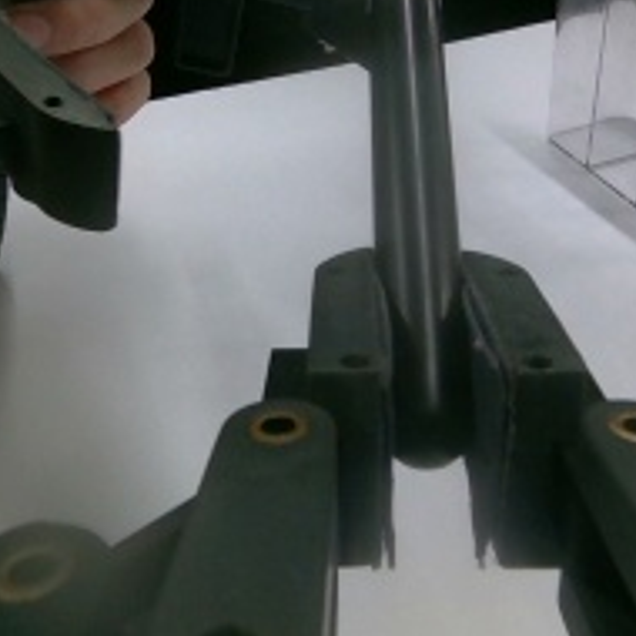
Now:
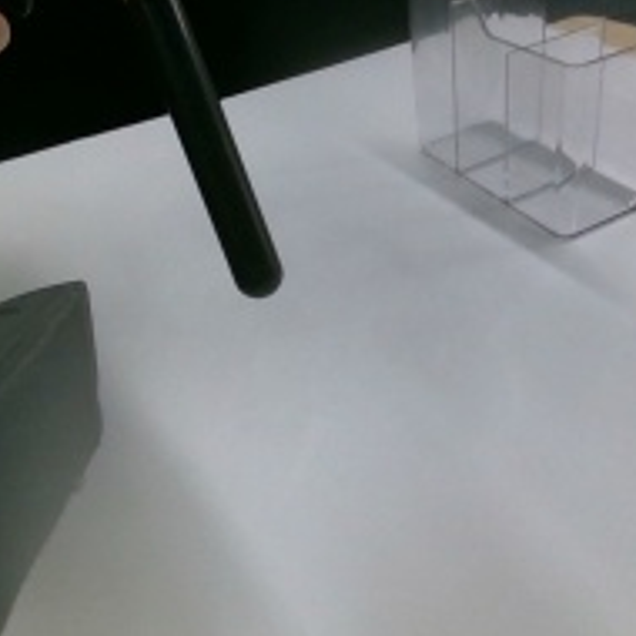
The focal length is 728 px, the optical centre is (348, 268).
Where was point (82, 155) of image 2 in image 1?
[203, 107]
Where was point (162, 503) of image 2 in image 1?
hidden
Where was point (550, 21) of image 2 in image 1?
out of view
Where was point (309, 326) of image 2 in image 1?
hidden
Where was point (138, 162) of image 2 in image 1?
[258, 120]
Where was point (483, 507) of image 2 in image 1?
hidden
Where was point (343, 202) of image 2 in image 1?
[463, 185]
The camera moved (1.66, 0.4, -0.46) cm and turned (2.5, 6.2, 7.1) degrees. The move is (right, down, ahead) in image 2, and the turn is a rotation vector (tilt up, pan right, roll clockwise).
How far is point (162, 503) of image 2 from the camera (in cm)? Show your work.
In image 1: hidden, so can't triangulate
Estimated depth ≈ 24.3 cm
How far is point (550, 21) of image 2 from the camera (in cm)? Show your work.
In image 1: out of view, so can't triangulate
Estimated depth ≈ 36.4 cm
